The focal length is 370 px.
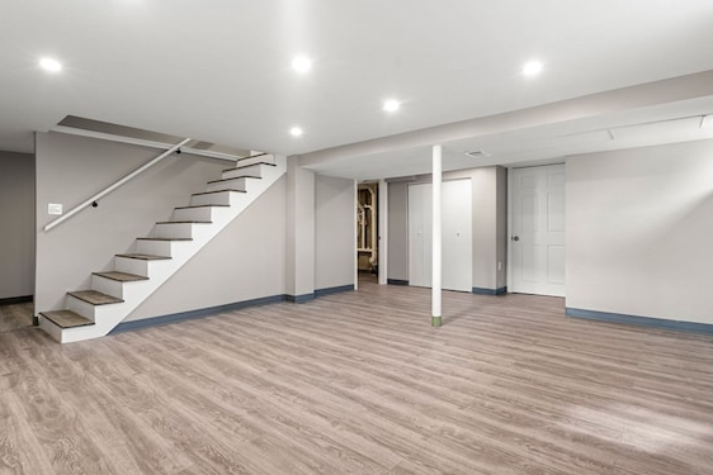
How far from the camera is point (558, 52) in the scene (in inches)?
97.5

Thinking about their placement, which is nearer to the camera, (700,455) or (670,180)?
(700,455)

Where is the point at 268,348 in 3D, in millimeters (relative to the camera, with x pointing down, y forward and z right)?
(1081, 3659, -857)

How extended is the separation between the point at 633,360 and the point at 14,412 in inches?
184

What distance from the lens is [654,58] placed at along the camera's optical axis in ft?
8.44

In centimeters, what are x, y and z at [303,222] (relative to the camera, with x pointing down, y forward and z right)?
(-25, 605, -85)

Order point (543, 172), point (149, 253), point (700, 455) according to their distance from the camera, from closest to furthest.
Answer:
point (700, 455) → point (149, 253) → point (543, 172)

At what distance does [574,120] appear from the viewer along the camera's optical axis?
3.40 m

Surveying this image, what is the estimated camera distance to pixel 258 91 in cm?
322

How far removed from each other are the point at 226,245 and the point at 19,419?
320 cm

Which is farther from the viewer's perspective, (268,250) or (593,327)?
(268,250)

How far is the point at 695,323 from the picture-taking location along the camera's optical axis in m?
4.15

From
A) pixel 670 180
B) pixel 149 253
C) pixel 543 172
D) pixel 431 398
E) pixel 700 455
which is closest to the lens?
pixel 700 455

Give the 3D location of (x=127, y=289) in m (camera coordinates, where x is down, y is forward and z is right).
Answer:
(0.59, 4.30, -2.61)

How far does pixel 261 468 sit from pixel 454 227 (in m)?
5.85

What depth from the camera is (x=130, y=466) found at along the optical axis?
6.02 ft

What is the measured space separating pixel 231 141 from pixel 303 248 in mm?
1993

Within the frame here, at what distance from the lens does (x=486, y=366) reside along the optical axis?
312cm

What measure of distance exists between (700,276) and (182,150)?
269 inches

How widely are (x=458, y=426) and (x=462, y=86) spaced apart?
255cm

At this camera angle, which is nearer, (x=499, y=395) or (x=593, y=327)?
(x=499, y=395)

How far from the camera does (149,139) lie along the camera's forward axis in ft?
17.3

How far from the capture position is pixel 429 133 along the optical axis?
4393 millimetres
